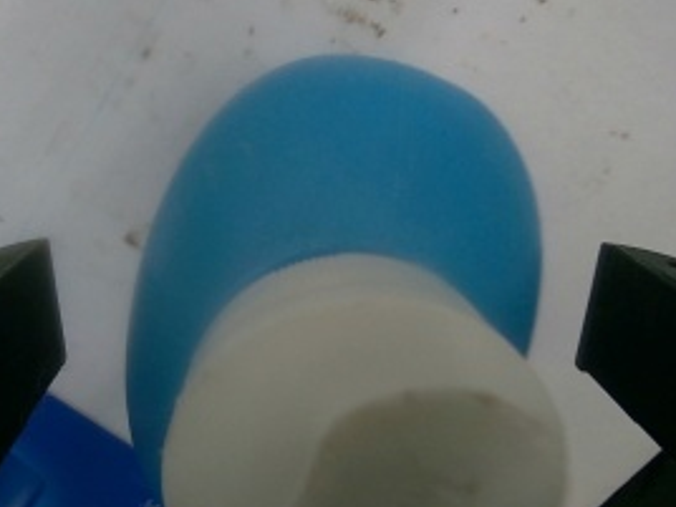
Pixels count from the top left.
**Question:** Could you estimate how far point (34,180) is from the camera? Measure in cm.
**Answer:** 21.1 cm

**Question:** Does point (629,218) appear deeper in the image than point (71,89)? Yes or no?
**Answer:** yes

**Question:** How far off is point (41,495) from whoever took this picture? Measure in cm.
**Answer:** 19.2 cm

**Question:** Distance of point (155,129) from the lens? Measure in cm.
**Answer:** 21.2 cm

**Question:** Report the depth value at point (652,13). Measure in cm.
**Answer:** 22.1 cm

